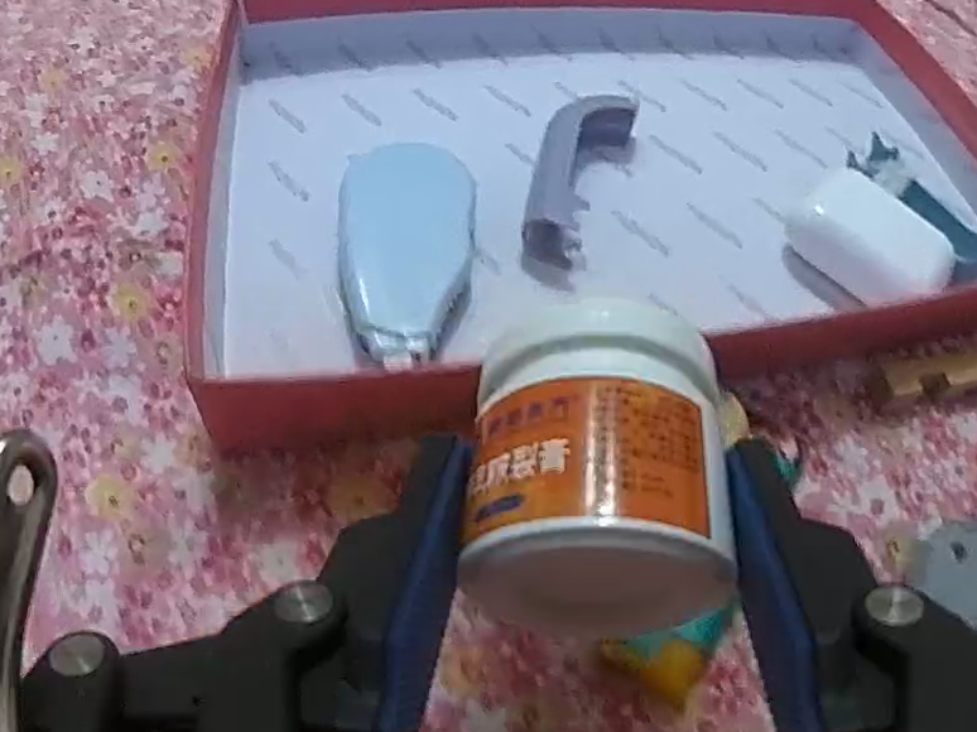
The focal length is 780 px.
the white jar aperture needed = 0.036 metres
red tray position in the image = 706,237
